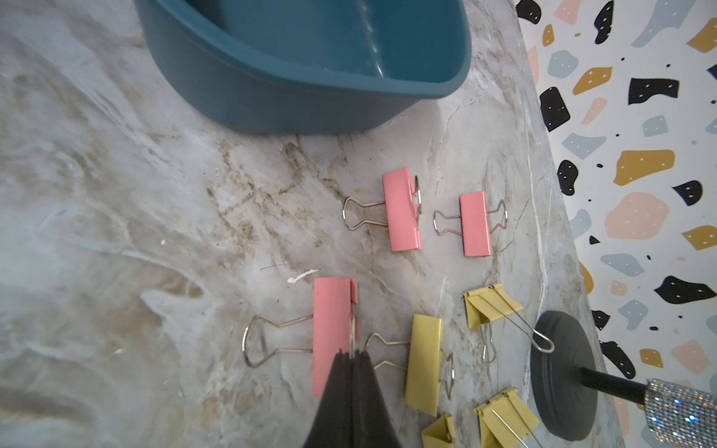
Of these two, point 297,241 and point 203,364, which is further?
point 297,241

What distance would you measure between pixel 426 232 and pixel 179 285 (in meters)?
0.160

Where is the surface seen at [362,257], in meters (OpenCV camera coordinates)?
(0.006, 0.021, 0.161)

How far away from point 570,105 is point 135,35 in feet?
1.632

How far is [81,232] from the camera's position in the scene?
9.5cm

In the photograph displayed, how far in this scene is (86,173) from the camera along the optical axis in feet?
0.323

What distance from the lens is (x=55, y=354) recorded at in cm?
8.7

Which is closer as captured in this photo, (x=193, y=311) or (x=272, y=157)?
(x=193, y=311)

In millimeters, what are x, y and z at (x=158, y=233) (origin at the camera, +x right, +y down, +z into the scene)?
(-84, 4, 108)

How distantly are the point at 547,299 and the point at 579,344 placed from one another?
47 millimetres

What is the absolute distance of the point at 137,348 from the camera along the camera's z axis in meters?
0.099

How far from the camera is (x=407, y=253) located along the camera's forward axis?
183mm

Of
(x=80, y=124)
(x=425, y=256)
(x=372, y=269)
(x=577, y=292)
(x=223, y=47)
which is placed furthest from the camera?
(x=577, y=292)

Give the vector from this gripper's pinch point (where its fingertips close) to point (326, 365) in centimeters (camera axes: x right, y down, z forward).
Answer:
(-1.3, 1.0, 1.8)

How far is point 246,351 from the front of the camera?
11.8 cm

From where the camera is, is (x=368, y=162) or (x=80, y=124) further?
(x=368, y=162)

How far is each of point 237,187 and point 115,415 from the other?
3.72 inches

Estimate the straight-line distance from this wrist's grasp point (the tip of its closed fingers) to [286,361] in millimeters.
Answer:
49

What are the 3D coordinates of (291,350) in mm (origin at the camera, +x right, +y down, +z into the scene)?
(-32, 61, 129)

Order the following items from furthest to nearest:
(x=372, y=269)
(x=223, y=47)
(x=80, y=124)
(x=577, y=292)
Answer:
1. (x=577, y=292)
2. (x=372, y=269)
3. (x=80, y=124)
4. (x=223, y=47)

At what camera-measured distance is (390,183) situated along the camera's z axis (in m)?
0.172

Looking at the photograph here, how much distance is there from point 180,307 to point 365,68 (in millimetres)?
179

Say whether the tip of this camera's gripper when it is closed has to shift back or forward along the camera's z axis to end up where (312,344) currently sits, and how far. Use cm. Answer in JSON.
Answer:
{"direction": "forward", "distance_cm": 4.0}

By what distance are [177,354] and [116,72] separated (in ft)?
0.381

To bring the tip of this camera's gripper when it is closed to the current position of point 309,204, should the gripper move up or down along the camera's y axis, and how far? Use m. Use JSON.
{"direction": "up", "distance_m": 0.061}

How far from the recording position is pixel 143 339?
0.327ft

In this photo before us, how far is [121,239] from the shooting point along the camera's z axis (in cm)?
10.1
